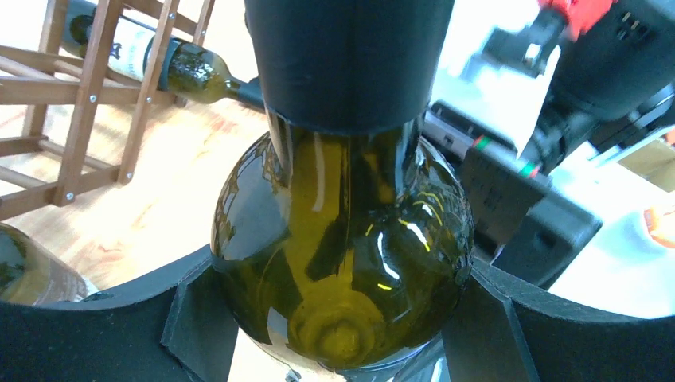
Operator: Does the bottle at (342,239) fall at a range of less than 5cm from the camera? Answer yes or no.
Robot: no
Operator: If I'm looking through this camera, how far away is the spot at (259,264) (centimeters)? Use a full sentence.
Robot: The range from the camera to the spot at (259,264) is 8.2cm.
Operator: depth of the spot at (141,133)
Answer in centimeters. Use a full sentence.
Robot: Measured from the camera, the spot at (141,133) is 44.1cm away.
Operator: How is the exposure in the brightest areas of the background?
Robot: The brightest areas of the background are overexposed and appear washed out to white.
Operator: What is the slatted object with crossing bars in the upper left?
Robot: A wooden rack
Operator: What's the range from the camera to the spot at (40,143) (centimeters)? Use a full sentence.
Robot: The range from the camera to the spot at (40,143) is 43.2cm.
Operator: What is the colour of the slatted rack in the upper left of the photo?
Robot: Brown
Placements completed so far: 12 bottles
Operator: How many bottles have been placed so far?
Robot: So far, 12 bottles have been placed.
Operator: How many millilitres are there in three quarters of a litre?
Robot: There are 750 millilitres in three quarters of a litre.
